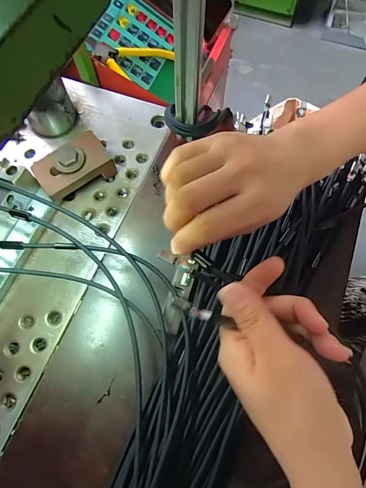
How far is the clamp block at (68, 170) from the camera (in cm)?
33.9
